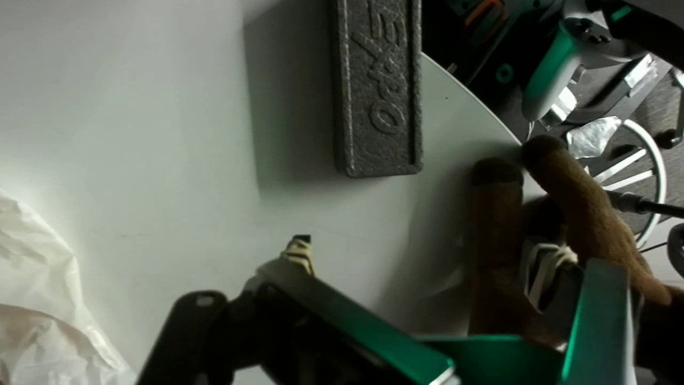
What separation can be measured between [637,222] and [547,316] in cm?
161.2

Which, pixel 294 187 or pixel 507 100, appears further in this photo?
pixel 507 100

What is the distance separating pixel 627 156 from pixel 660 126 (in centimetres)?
22.2

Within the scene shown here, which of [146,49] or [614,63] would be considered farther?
[614,63]

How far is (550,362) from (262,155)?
20.2 centimetres

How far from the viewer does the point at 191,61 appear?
23.9 cm

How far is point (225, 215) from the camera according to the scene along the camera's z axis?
0.25m

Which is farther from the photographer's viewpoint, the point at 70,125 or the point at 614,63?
the point at 614,63

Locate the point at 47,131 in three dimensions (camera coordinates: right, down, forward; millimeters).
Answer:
(-176, -38, 233)

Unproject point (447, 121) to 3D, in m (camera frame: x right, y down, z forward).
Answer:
(0.071, -0.050, 0.268)

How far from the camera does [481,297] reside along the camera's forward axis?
0.842 ft

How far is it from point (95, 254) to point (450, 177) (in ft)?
0.78

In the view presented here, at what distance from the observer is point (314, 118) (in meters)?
0.25

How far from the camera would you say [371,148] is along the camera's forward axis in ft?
0.77

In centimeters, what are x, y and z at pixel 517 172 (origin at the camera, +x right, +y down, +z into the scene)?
(11.4, -1.4, 25.8)

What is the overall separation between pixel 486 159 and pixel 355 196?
9.1 centimetres

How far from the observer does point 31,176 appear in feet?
0.77

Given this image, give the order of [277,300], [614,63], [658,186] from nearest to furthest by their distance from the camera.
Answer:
[277,300]
[614,63]
[658,186]

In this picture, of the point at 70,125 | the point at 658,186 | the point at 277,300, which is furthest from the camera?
the point at 658,186

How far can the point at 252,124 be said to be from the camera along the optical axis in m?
0.25

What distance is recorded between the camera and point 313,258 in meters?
0.27

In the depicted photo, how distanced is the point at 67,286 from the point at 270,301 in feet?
0.68

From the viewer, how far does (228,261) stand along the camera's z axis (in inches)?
10.18
